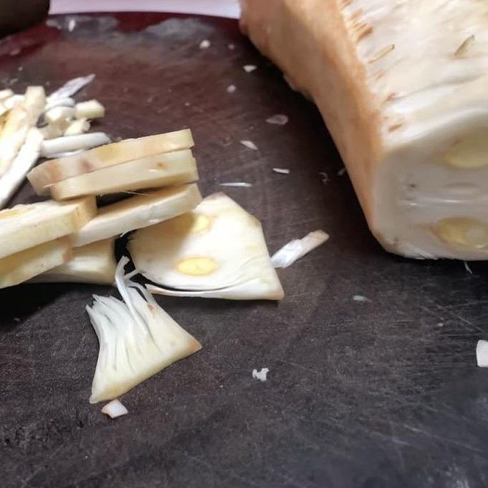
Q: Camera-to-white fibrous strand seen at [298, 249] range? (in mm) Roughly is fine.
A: 484 millimetres
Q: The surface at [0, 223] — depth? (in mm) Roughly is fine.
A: 450 millimetres
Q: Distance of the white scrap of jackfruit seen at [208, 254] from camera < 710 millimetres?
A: Yes
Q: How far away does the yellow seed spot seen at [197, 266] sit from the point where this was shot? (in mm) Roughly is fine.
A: 464 millimetres
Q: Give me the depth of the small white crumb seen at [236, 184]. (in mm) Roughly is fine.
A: 532 millimetres
